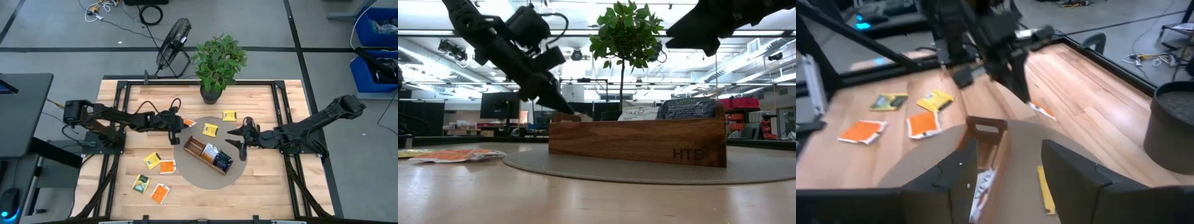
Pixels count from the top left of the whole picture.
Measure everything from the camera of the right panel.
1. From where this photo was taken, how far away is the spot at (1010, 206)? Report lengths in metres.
~0.277 m
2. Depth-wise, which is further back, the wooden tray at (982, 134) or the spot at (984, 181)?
The wooden tray at (982, 134)
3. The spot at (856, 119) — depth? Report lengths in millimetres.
~460 mm
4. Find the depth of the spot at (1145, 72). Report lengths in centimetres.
~206.7 cm
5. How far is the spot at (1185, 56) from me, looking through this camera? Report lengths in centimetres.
~222.2 cm
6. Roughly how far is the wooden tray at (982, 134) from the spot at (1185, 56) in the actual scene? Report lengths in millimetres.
~2938 mm
